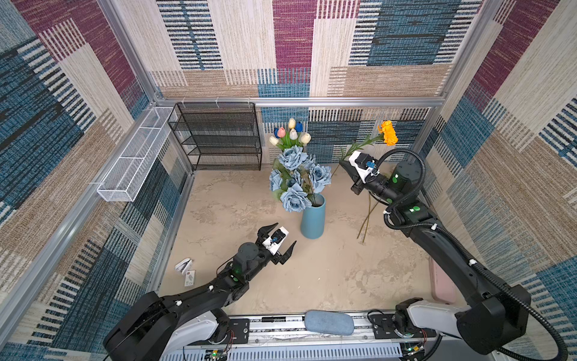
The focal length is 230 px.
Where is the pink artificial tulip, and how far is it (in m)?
(281, 133), 0.932 m
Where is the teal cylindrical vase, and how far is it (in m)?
(313, 218), 0.837 m
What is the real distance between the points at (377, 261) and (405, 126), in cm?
67.0
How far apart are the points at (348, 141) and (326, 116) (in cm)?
19.4
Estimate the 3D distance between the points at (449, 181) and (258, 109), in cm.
88.7
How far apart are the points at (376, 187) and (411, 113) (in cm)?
65.3
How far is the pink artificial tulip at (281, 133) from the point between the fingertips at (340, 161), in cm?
33.3
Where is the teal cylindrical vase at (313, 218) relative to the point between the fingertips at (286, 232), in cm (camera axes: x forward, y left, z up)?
2.6, -9.9, 4.8
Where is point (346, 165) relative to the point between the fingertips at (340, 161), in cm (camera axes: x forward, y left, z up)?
-3.0, -1.4, -1.3
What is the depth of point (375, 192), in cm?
62.8
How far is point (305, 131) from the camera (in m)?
1.13
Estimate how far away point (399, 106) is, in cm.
103.9
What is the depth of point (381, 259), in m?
0.91
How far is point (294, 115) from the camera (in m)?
1.06
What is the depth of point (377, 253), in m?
0.92
